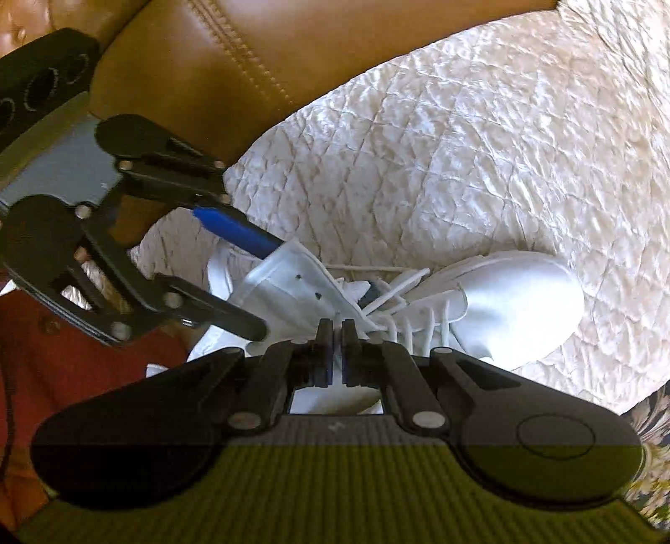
I'd like the distance from the camera to the point at (436, 73).
About 30.8 centimetres
Depth-wise, the point at (488, 158) or the point at (565, 302): which comes first?
The point at (565, 302)
Depth of the point at (307, 159) from the viewer?
About 35.4 centimetres
The point at (423, 222) vs the point at (239, 225): is the first one nearer the camera? Yes or no?
No
i need the depth for the point at (417, 391)
About 7.2 centimetres
What's the straight distance from the point at (417, 391) over to the point at (565, 302)?
About 20.2 centimetres
